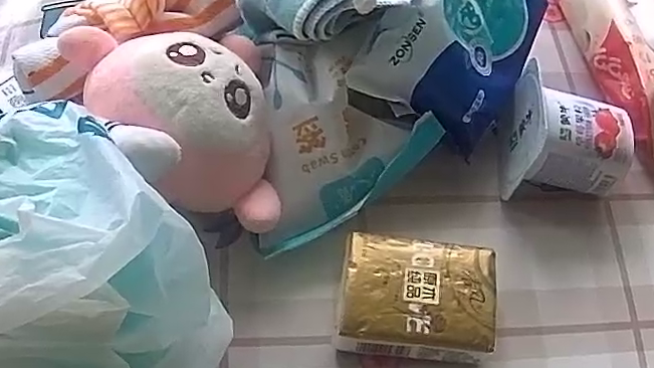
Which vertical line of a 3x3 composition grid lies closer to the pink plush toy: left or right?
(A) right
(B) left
(B)
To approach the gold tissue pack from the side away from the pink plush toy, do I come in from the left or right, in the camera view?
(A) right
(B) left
(A)
